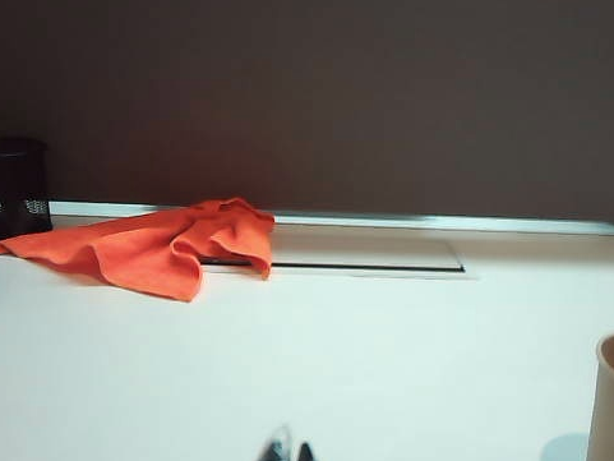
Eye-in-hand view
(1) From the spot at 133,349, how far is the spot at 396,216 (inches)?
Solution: Around 16.9 in.
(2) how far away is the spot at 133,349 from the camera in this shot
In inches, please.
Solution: Around 18.6 in.
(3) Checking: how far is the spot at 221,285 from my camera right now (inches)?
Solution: Around 23.1 in.
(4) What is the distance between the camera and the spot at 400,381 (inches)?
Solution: Around 17.3 in.
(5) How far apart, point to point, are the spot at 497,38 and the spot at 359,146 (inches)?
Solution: Around 7.9 in.
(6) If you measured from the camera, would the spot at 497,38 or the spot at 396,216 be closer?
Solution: The spot at 497,38.
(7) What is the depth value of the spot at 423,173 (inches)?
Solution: Around 28.6 in.
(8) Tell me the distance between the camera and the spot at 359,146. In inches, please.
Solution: Around 28.0 in.
